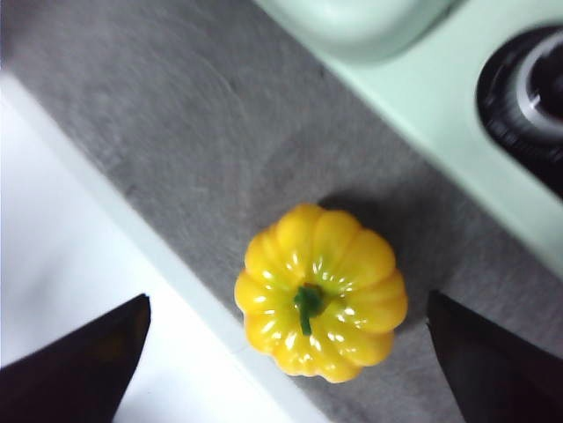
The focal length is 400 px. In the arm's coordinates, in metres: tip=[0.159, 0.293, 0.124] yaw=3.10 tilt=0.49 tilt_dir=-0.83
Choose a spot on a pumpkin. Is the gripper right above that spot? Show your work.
Pumpkin: pixel (321, 292)
Going straight down, the gripper lands at: (334, 274)
Gap right in the picture ≈ -0.006 m
Gap up in the picture ≈ -0.008 m
Picture right, in the arm's axes = (cos(yaw), sin(yaw)) = (cos(3.10), sin(3.10)) = (-0.999, 0.042)
Picture up, in the arm's axes = (-sin(yaw), cos(yaw)) = (-0.042, -0.999)
Move = gap right × picture right + gap up × picture up = -0.006 × (-0.999, 0.042) + (-0.008) × (-0.042, -0.999) = (0.006, 0.008) m
Target = tip + move = (0.159, 0.293) + (0.006, 0.008) = (0.165, 0.301) m
Distance to move = √(0.006² + 0.008²) = 0.010 m
Lined up (within 0.02 m)? 0.010 < 0.02, so yes
